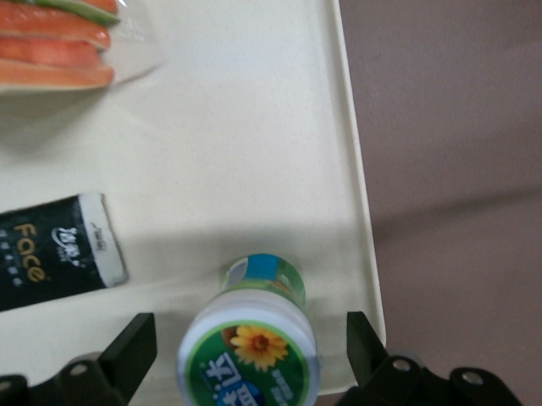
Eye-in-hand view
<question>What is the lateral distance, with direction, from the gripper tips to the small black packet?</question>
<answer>left: 10.5 centimeters</answer>
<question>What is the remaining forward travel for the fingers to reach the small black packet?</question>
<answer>approximately 2.0 centimeters</answer>
